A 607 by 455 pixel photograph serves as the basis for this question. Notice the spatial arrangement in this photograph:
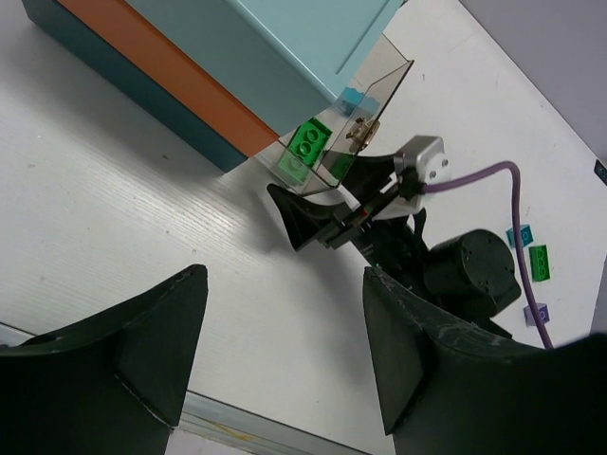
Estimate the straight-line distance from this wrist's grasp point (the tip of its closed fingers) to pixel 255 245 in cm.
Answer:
29.0

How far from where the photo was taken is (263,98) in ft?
0.81

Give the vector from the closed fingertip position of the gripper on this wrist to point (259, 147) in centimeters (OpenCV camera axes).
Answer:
(-2.6, -8.7, 16.4)

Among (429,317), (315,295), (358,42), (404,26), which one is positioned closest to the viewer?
(429,317)

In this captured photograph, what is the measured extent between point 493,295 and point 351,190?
0.19m

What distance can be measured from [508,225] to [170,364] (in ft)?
2.21

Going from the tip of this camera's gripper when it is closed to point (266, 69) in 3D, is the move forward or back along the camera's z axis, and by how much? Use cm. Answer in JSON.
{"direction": "forward", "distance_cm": 7.0}

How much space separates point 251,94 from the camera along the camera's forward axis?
250 mm

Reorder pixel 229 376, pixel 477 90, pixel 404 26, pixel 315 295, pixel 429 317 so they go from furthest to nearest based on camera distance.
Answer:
pixel 477 90 → pixel 404 26 → pixel 315 295 → pixel 229 376 → pixel 429 317

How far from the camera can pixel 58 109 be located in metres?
0.35

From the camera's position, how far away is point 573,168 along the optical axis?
0.74 metres

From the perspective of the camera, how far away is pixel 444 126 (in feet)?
1.91

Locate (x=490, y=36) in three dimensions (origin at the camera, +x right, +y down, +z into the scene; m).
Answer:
(0.341, -0.341, 0.645)

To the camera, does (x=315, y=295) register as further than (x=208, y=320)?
Yes

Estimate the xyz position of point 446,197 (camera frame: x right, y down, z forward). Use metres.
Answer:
(0.233, -0.052, 0.578)

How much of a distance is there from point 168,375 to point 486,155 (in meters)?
0.65

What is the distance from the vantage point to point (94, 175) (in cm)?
36.4

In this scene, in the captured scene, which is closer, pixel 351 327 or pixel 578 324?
pixel 351 327

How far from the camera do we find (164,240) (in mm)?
392

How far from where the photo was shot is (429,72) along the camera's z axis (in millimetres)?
575

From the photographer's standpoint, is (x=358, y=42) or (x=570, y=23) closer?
(x=358, y=42)

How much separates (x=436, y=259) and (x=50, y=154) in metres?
0.37

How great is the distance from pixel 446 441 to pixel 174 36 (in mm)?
261

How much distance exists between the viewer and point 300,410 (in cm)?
45.1

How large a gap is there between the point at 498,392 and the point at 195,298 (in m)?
0.11

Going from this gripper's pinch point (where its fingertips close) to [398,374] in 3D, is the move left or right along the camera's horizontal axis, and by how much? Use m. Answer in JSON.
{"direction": "right", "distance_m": 0.032}

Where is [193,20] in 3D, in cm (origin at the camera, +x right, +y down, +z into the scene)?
(-6.1, -12.4, 21.7)
